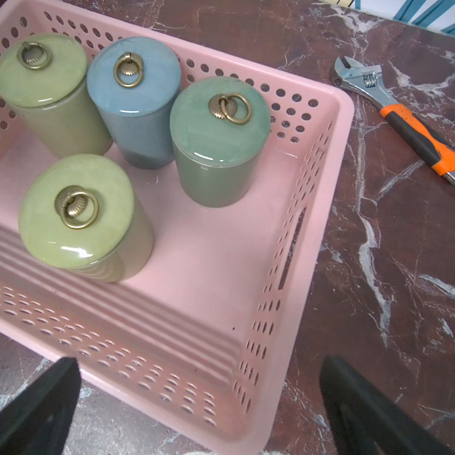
Q1. Which is nearer the gripper, the orange-handled wrench near (x=411, y=126) or the pink basket near (x=116, y=334)?
A1. The pink basket

